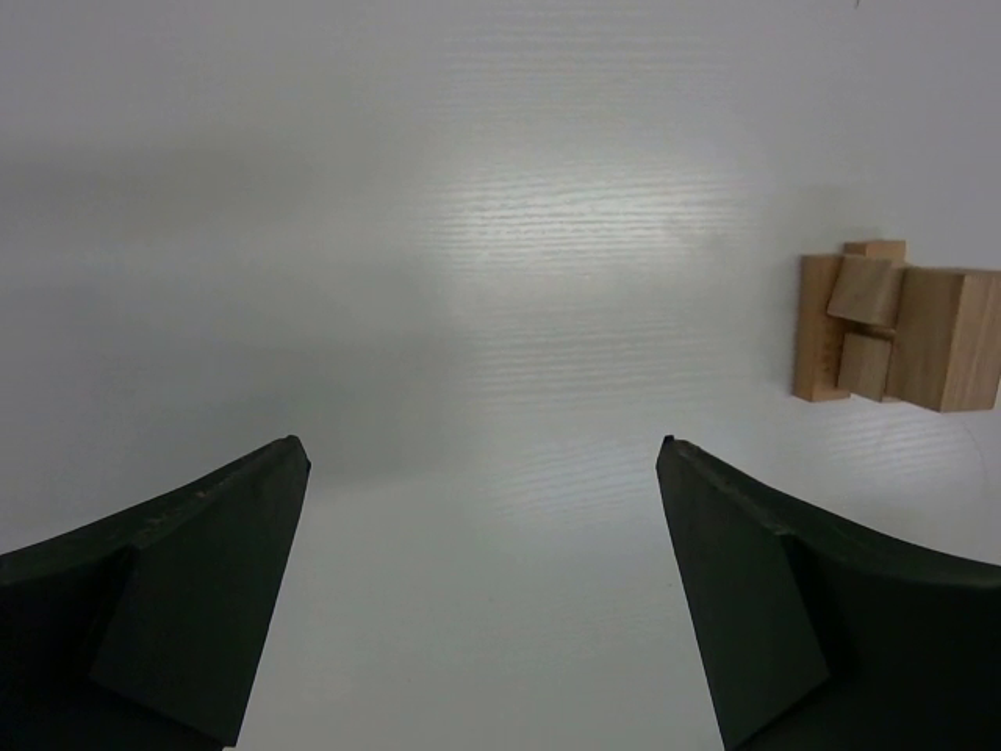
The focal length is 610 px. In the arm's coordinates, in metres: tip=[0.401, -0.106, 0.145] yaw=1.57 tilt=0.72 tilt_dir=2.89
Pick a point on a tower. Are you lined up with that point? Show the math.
Tower: at (892, 321)
Spot straight below the gripper: (425, 365)
Gap right in the image ~ 0.208 m
Gap up in the image ~ 0.019 m
Image right, in the arm's axes = (cos(yaw), sin(yaw)) = (cos(1.57), sin(1.57)) = (0.001, 1.000)
Image up, in the arm's axes = (-sin(yaw), cos(yaw)) = (-1.000, 0.001)
Move = gap right * image right + gap up * image up = 0.208 * (0.001, 1.000) + 0.019 * (-1.000, 0.001) = (-0.019, 0.208) m
Target = tip + move = (0.401, -0.106) + (-0.019, 0.208) = (0.382, 0.102) m
Length of the move = sqrt((-0.019)**2 + 0.208**2) = 0.209 m
Lined up (within 0.02 m)? 0.209 >= 0.02, so no
